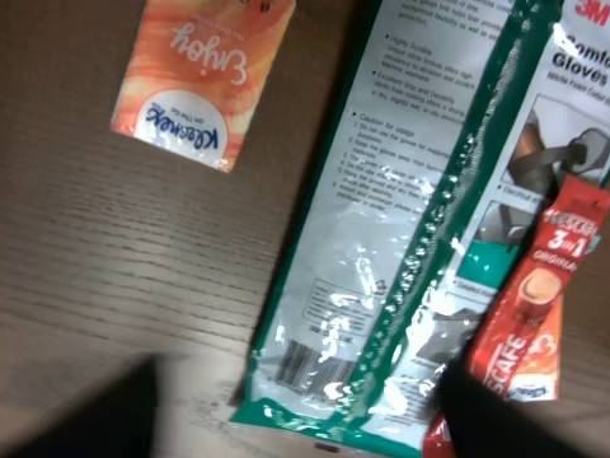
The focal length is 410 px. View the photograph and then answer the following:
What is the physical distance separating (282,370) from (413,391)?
7.0 centimetres

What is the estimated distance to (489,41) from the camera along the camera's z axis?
0.17 metres

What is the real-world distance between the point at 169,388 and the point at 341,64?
19.5 cm

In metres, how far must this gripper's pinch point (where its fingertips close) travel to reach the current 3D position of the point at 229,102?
0.11

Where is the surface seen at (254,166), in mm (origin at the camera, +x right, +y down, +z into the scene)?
(-25, -31, 201)

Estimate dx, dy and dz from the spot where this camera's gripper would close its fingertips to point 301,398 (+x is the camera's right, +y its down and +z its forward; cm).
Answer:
(0.1, 5.9, 13.1)

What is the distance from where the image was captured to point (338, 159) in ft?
0.61

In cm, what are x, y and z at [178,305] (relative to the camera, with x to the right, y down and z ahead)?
(-6.7, 4.0, 21.6)

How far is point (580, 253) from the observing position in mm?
193

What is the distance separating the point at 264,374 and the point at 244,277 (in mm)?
54

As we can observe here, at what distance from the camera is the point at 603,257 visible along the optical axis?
0.26 meters

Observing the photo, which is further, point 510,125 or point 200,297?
point 200,297

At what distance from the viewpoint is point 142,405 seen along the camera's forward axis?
8.3 cm

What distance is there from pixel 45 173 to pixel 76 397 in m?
0.12

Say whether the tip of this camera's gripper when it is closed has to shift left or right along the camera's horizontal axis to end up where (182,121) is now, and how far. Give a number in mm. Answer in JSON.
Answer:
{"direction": "left", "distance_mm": 45}

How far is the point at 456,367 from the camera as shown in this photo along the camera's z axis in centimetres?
21.2

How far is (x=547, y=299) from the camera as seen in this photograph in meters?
0.20

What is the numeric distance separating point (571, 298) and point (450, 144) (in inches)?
6.10

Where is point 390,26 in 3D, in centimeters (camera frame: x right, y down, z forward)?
(3.5, -8.4, 17.1)

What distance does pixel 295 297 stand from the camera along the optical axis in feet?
0.68

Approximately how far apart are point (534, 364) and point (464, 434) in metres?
0.18

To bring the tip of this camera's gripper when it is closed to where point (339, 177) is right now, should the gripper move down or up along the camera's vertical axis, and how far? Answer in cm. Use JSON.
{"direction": "up", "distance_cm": 5.7}

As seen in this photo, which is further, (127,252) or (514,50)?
(127,252)

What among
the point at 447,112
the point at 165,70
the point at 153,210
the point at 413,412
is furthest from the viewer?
the point at 413,412

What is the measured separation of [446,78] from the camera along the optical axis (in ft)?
0.57

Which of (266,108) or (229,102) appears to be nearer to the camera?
(229,102)

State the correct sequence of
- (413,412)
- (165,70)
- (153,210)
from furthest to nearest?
(413,412) > (153,210) > (165,70)
